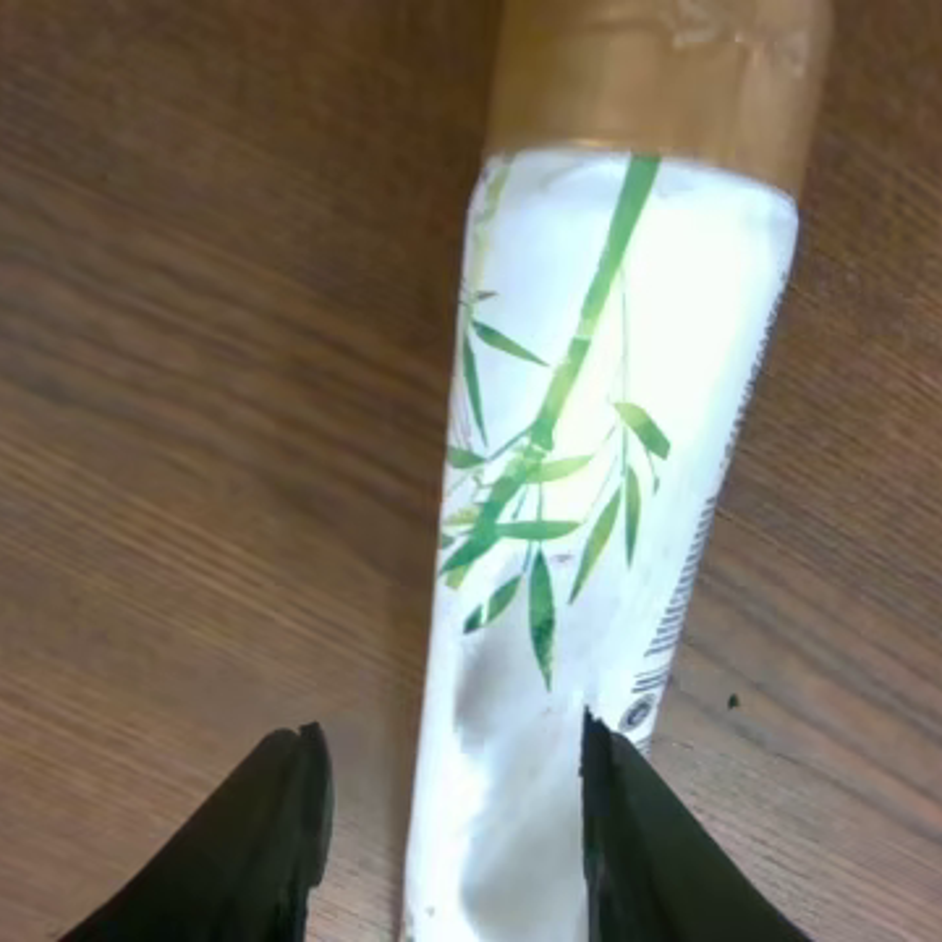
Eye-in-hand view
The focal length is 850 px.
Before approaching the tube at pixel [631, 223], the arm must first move 3 cm right and 5 cm up.
